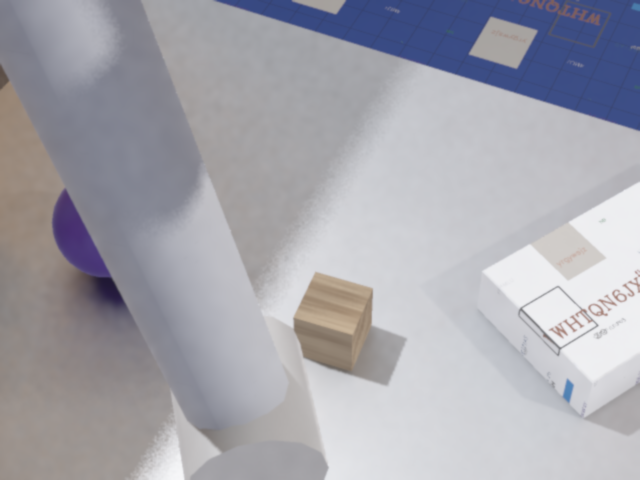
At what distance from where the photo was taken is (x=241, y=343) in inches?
19.43

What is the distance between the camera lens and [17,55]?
1.218 ft

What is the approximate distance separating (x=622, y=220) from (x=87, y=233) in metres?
0.321

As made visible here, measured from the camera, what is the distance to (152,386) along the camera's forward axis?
0.777 meters

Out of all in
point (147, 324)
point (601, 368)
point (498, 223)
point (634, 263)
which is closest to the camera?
point (147, 324)

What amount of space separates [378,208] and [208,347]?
39.4cm

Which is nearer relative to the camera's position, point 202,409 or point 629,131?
point 202,409

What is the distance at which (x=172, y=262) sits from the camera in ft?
1.457

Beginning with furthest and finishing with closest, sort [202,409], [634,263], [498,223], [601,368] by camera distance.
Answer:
[498,223] > [634,263] > [601,368] > [202,409]

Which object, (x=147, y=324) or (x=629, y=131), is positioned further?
(x=629, y=131)

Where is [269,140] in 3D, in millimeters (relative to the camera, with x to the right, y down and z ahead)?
(-34, -68, 906)

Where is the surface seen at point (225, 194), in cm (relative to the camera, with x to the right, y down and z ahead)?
(-6.2, -3.0, 87.4)

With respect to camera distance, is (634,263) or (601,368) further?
(634,263)

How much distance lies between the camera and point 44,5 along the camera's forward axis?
0.355 meters

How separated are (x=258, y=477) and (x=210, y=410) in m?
0.043

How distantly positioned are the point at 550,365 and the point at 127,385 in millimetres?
245

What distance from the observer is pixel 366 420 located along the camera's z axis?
0.761 m

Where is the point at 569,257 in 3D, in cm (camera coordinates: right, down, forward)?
(14.8, 1.0, 79.0)

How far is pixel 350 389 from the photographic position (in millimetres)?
774

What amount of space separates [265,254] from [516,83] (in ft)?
4.331

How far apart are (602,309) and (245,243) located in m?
0.228

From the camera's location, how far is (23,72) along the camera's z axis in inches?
14.84

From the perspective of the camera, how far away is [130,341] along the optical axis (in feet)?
2.617
